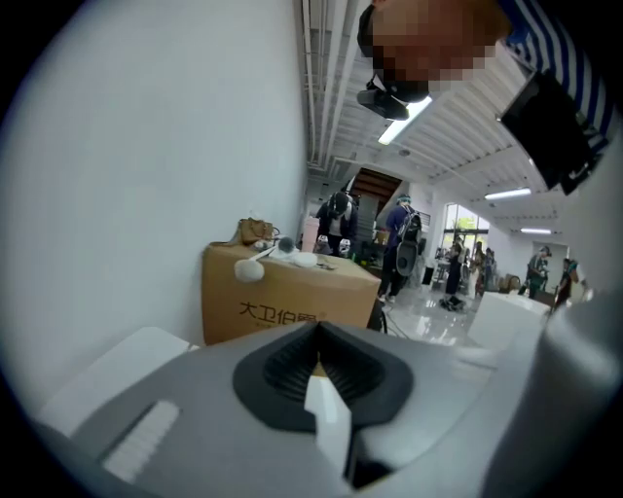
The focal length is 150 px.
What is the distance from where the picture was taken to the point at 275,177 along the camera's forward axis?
143.7cm

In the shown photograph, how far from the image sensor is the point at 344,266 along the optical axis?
0.828 metres

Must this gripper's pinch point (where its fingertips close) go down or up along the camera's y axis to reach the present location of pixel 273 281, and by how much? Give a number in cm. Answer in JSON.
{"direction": "down", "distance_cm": 8.5}

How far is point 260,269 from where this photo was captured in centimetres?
53.3

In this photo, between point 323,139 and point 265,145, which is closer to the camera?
point 265,145

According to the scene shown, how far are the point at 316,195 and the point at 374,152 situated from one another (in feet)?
6.650

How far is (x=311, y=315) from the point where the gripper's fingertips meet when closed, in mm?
565

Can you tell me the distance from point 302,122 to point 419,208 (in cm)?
335.4

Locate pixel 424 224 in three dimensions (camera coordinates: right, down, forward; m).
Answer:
(2.935, -0.650, 3.252)

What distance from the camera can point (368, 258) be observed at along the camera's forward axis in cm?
313.7

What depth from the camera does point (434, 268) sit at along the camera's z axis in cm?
285.7

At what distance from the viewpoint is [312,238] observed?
3.285ft

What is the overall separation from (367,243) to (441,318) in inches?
78.89

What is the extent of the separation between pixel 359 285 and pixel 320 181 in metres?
4.080

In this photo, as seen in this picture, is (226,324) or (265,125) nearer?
(226,324)

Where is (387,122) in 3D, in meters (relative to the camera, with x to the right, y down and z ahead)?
(1.198, -2.028, 1.738)

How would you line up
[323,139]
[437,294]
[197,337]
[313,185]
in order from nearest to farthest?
1. [197,337]
2. [323,139]
3. [437,294]
4. [313,185]

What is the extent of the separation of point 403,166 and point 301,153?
93.97 inches

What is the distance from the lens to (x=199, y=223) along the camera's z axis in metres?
0.552

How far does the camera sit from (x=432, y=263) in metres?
2.859

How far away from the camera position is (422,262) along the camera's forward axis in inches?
112.47

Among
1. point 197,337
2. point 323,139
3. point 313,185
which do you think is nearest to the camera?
point 197,337

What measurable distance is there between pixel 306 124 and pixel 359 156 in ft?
4.438

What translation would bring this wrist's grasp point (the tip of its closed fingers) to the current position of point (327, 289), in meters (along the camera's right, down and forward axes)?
(0.056, 0.120, 0.500)

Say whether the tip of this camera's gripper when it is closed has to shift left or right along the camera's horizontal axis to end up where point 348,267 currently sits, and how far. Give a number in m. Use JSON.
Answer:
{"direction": "right", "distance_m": 0.194}

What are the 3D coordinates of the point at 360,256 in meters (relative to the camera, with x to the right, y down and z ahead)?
(1.089, 0.167, 3.219)

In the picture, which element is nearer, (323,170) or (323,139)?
(323,139)
